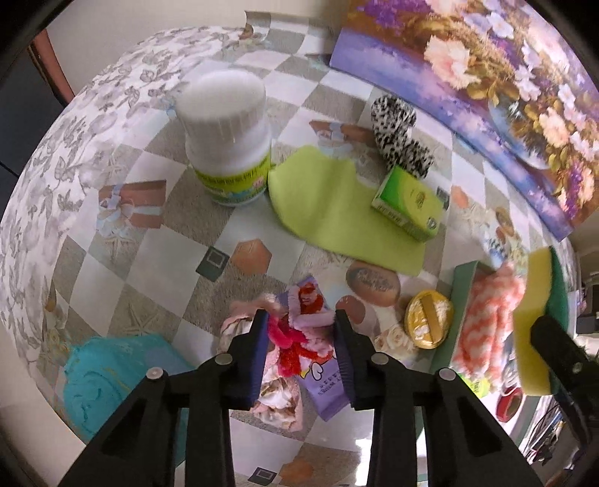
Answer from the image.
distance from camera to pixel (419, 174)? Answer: Seen from the camera, pixel (419, 174) lies at a depth of 7.6 inches.
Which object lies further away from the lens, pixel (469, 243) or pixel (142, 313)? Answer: Given pixel (469, 243) and pixel (142, 313), the farther one from the lens is pixel (469, 243).
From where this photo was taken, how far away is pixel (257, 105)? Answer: Pixel (257, 105) appears at a camera distance of 3.8 inches.
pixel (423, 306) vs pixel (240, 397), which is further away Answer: Comparing pixel (423, 306) with pixel (240, 397), the object at greater depth is pixel (423, 306).
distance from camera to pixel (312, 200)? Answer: From the look of it, pixel (312, 200) is 7.7 inches from the camera.
